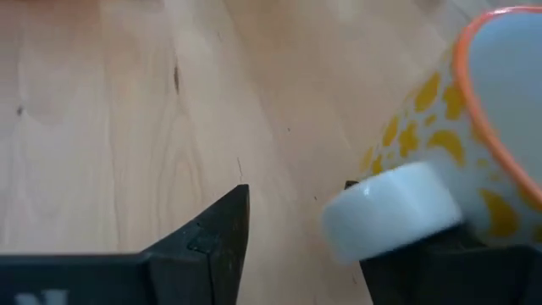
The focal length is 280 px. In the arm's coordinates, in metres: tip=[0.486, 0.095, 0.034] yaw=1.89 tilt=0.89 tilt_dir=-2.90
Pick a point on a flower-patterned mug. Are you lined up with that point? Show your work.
Flower-patterned mug: at (452, 162)
Going straight down, the gripper lands at: (280, 229)
Gap right in the image ≈ 0.028 m
Gap up in the image ≈ -0.007 m, after correcting for the viewing angle (in raw pixels, the point is above the landing spot)
Image right, in the arm's axes = (cos(yaw), sin(yaw)) = (cos(1.89), sin(1.89)) = (-0.314, 0.949)
Image up, in the arm's axes = (-sin(yaw), cos(yaw)) = (-0.949, -0.314)
Move = gap right × image right + gap up × image up = 0.028 × (-0.314, 0.949) + (-0.007) × (-0.949, -0.314) = (-0.002, 0.029) m
New position = tip + move = (0.486, 0.095) + (-0.002, 0.029) = (0.484, 0.124) m
Length of the move = √((-0.002)² + 0.029²) = 0.029 m
Lined up (within 0.02 m)? 0.029 ≥ 0.02, so no
